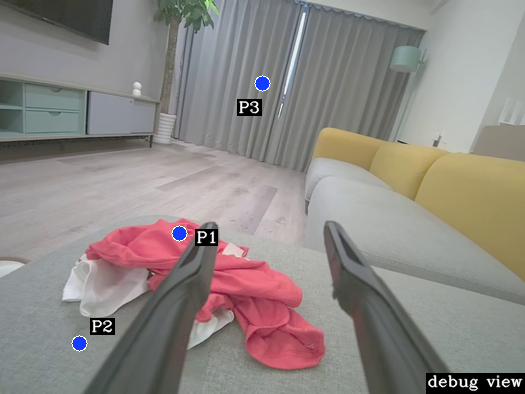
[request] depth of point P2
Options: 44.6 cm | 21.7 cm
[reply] 21.7 cm
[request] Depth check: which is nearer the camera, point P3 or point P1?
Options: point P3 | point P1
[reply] point P1
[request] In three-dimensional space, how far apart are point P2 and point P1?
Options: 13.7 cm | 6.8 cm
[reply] 13.7 cm
